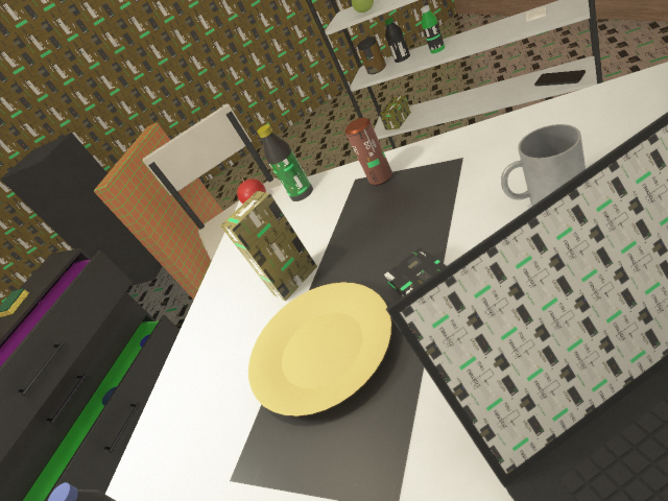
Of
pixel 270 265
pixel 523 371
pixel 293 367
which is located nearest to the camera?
pixel 523 371

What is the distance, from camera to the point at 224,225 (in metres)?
0.77

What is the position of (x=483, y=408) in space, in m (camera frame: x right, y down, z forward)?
(0.147, 0.155, 0.470)

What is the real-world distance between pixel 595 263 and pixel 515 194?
286 mm

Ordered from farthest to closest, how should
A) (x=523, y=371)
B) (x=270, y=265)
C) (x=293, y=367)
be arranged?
(x=270, y=265) → (x=293, y=367) → (x=523, y=371)

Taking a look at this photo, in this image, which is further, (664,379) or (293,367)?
(293,367)

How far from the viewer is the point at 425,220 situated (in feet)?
2.78

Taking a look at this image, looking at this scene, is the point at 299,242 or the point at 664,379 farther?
the point at 299,242

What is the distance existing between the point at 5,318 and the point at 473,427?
1460 mm

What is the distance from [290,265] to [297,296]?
62 millimetres

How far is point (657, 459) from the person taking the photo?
1.440ft

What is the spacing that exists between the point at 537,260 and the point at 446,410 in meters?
0.22

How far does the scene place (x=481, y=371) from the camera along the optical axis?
0.47m

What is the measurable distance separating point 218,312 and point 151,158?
49.43 inches

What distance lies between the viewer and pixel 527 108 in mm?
965

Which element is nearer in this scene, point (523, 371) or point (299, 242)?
point (523, 371)

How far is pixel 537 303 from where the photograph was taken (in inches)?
18.56

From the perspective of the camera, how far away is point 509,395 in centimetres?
47.2

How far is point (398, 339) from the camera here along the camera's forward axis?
0.68 meters

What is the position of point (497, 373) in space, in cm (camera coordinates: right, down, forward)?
(16.0, 12.0, 47.0)

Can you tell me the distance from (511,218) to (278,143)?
1.668ft

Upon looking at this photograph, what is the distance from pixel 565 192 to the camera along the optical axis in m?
0.47

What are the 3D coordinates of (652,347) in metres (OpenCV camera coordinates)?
(0.327, 0.099, 0.490)
